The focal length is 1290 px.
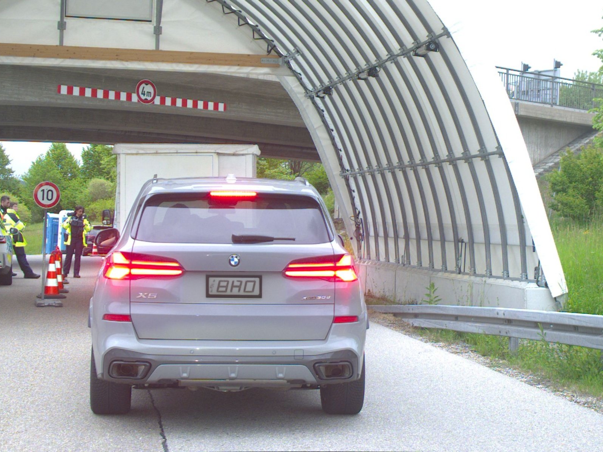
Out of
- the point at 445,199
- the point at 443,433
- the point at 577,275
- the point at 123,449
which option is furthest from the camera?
the point at 445,199

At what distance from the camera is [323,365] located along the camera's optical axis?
27.9ft

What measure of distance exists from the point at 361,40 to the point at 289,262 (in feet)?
44.3

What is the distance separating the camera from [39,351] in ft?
44.6

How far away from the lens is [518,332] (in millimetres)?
13667

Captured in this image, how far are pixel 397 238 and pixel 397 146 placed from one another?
2277mm

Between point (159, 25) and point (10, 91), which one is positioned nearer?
point (159, 25)

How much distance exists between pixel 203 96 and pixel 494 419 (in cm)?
3122

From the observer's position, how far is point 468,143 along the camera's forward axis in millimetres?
19475

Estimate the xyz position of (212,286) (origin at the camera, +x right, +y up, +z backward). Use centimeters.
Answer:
(-59, -40, -855)

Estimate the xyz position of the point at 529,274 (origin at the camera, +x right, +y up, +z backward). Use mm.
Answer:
(3301, -700, -18673)

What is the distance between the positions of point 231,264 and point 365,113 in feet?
53.1

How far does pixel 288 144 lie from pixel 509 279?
36549 mm

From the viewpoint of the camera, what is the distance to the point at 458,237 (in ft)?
69.5

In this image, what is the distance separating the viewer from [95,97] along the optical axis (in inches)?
1503

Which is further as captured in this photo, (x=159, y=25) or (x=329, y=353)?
(x=159, y=25)

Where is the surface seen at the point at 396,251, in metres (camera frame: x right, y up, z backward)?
(1.84, -0.49, -24.91)

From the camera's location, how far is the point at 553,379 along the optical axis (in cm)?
1210

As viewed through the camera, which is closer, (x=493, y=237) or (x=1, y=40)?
(x=493, y=237)

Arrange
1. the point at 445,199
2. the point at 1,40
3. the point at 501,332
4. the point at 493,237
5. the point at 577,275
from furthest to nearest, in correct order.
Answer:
1. the point at 1,40
2. the point at 445,199
3. the point at 493,237
4. the point at 577,275
5. the point at 501,332

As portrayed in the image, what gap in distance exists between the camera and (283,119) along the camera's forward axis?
42902 millimetres

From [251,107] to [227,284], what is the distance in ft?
109

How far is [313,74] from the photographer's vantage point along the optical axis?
2612 cm
